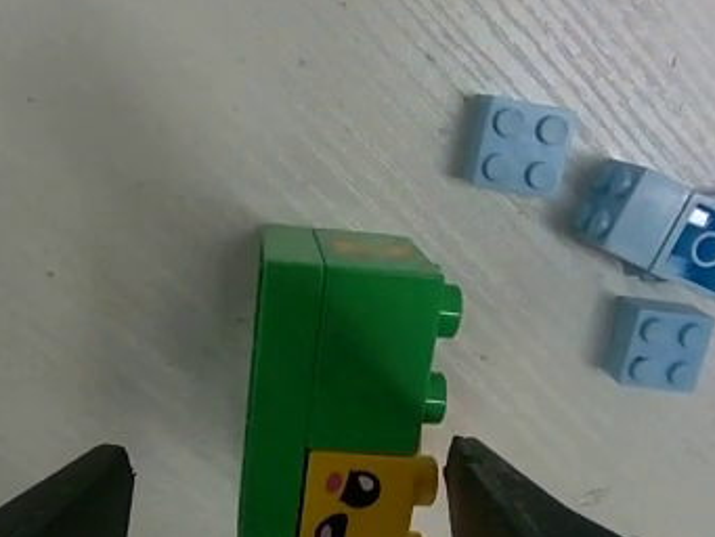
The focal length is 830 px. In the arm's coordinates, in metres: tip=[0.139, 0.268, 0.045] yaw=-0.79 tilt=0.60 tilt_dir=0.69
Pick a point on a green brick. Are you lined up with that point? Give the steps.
Green brick: pixel (292, 256)
Going straight down, the gripper lands at: (287, 459)
Gap right in the picture ≈ 0.001 m
Gap up in the picture ≈ 0.038 m
Picture right, in the arm's axes = (cos(yaw), sin(yaw)) = (cos(-0.79), sin(-0.79)) = (0.704, -0.710)
Picture up, in the arm's axes = (-sin(yaw), cos(yaw)) = (0.710, 0.704)
Move = gap right × picture right + gap up × picture up = 0.001 × (0.704, -0.710) + 0.038 × (0.710, 0.704) = (0.028, 0.026) m
New position = tip + move = (0.139, 0.268) + (0.028, 0.026) = (0.167, 0.294) m
Distance to move = √(0.028² + 0.026²) = 0.038 m
Lined up (within 0.02 m)? 0.038 ≥ 0.02, so no
